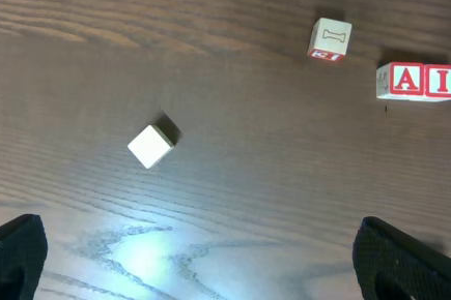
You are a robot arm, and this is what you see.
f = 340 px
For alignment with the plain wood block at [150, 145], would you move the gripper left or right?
Confirmed: left.
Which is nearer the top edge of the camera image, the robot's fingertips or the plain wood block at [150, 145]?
The plain wood block at [150, 145] is nearer the top of the camera image than the robot's fingertips.
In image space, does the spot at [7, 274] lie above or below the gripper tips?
In the image, the spot at [7, 274] is below the gripper tips.
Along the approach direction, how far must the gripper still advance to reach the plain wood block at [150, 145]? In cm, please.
Close to 20.3 cm.
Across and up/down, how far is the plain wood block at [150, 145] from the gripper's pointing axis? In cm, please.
The gripper should go 4.3 cm left and 9.5 cm down.
